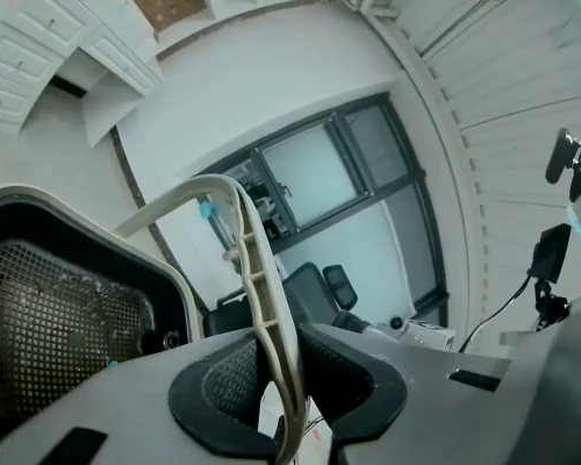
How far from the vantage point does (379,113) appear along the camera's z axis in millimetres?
1669

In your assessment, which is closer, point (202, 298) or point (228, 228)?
point (202, 298)

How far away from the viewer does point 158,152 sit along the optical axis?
109.5 cm

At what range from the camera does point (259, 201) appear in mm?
1585

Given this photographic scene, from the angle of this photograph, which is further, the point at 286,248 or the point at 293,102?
the point at 286,248

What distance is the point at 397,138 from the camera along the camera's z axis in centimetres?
167.4

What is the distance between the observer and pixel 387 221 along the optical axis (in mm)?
1738

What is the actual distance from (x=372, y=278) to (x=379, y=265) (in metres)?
0.159

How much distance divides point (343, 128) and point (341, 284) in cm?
136.4

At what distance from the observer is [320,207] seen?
1.652m

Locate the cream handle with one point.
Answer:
[257, 281]

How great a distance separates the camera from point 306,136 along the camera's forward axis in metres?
1.552

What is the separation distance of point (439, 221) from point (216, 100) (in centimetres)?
251.3

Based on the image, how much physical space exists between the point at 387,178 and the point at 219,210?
1.782 metres

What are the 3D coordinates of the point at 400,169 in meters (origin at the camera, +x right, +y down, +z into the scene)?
(1.247, -0.721, 1.775)

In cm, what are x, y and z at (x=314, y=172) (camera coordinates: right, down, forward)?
(22.7, -56.4, 160.5)

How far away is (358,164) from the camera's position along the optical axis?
5.014 ft
